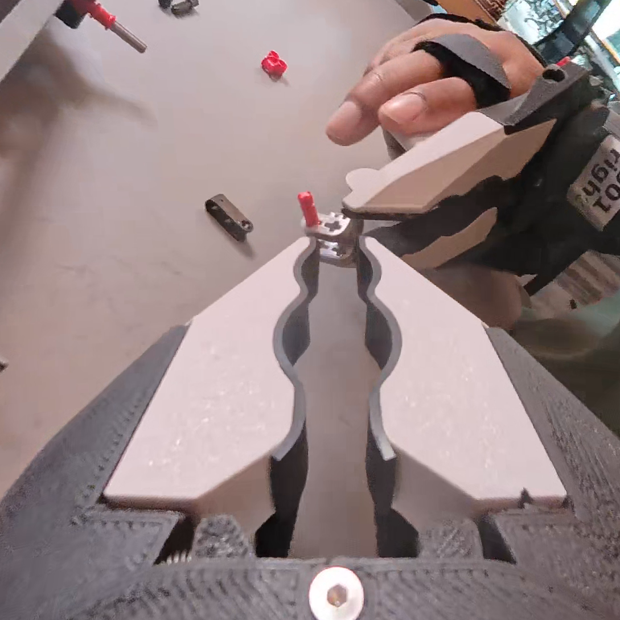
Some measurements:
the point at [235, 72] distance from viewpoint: 10.8 inches
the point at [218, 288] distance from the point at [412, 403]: 5.1 inches
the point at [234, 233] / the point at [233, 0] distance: 8.4 inches
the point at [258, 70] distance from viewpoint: 11.5 inches
